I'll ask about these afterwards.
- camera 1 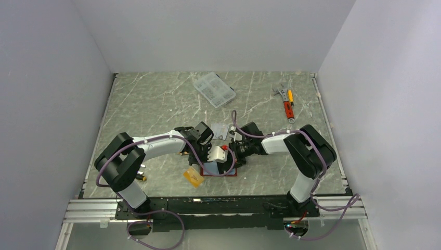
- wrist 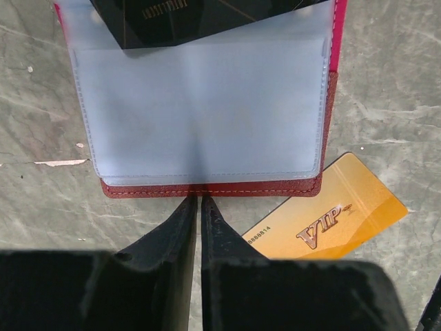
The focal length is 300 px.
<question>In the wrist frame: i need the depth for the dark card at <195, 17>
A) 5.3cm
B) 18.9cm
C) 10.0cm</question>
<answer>C) 10.0cm</answer>
